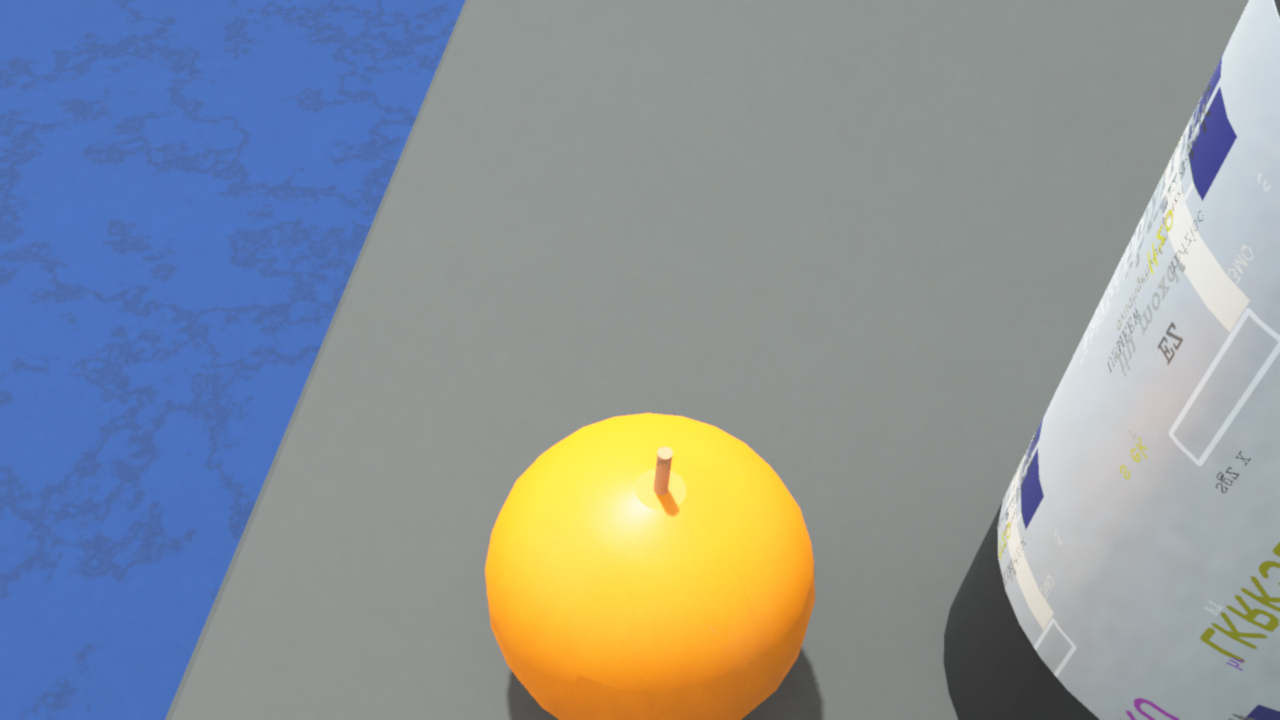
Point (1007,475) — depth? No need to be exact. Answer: 28 cm
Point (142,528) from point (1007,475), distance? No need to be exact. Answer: 85 cm
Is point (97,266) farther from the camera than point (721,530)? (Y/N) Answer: Y
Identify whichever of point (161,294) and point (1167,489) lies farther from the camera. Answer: Point (161,294)
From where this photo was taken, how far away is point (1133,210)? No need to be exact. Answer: 34 cm
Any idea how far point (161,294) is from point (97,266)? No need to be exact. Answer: 8 cm
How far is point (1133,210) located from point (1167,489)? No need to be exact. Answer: 20 cm
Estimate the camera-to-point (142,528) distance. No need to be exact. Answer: 97 cm
